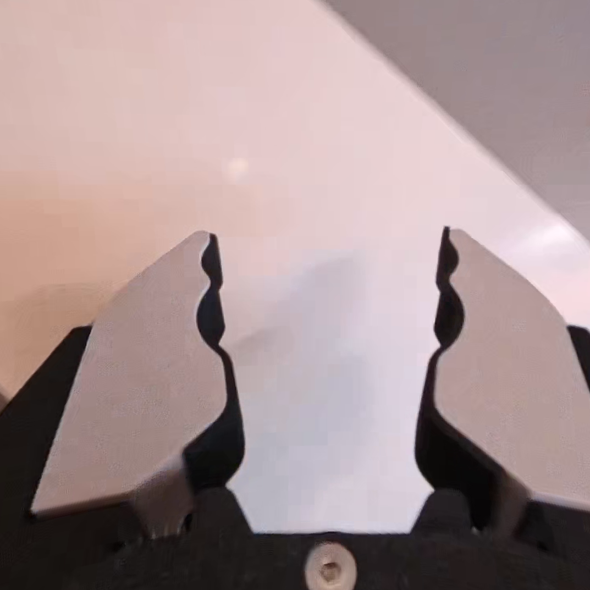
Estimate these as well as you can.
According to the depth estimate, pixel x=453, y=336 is 10 centimetres from the camera.
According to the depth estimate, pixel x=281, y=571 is 5 centimetres from the camera.
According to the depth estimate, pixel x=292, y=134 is 20 centimetres from the camera.
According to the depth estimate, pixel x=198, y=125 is 20 centimetres from the camera.
